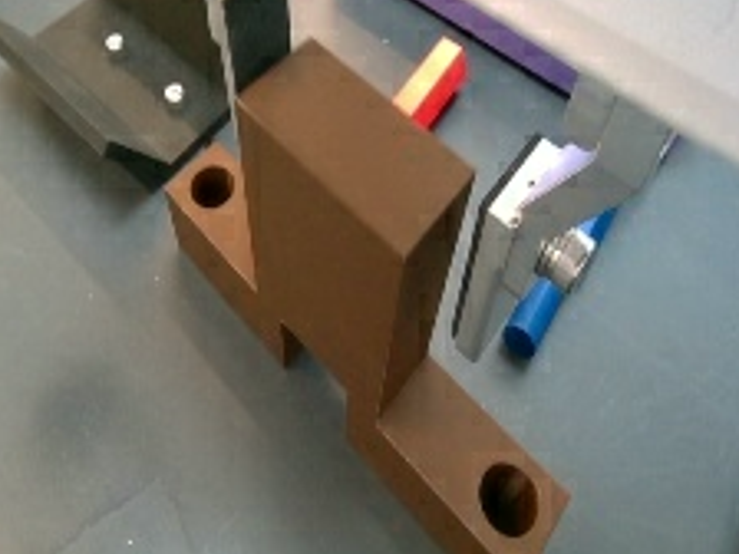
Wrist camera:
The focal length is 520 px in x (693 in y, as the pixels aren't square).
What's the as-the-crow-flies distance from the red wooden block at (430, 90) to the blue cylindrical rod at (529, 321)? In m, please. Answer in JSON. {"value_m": 0.108}
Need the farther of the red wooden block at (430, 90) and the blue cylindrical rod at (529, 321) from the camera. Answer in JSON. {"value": "red wooden block"}
